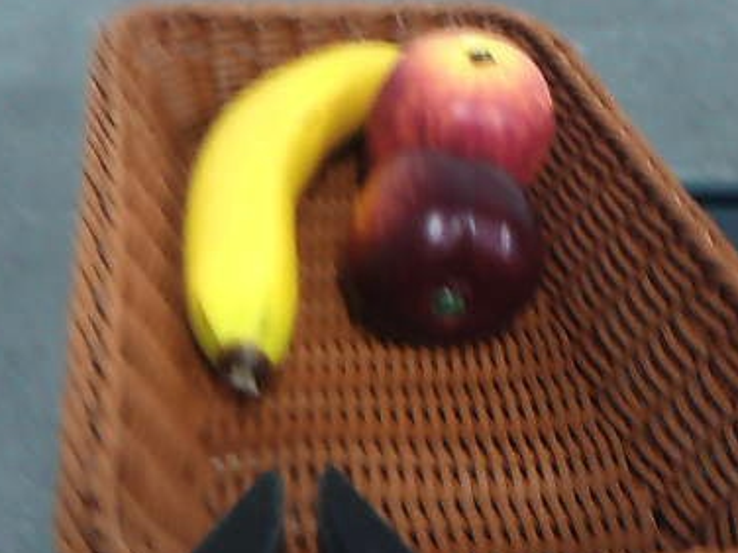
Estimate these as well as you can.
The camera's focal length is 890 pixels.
(1) From the camera, how far is the red-orange apple-like fruit at (464, 104)?
a. 0.670 m b. 0.148 m c. 0.314 m
Solution: c
(2) Give me the range from the camera to the wicker basket at (601, 402).
a. 0.192 m b. 0.292 m c. 0.127 m d. 0.083 m
Solution: b
(3) What is the Euclidean distance between the point at (678, 499) and the red-orange apple-like fruit at (464, 104)?
a. 0.145 m b. 0.092 m
Solution: a
